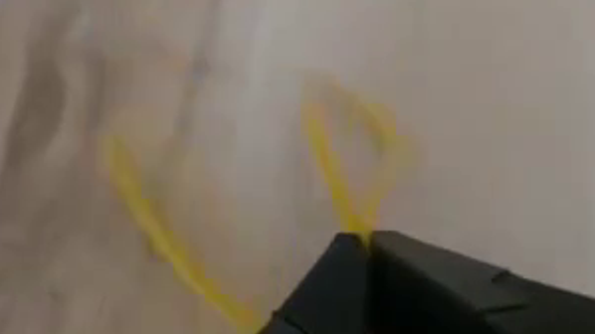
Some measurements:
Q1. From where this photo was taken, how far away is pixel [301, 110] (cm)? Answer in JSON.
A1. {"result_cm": 12.8}

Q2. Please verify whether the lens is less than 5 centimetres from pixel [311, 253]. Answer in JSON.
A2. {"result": false}

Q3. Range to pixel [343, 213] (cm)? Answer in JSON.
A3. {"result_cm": 12.5}

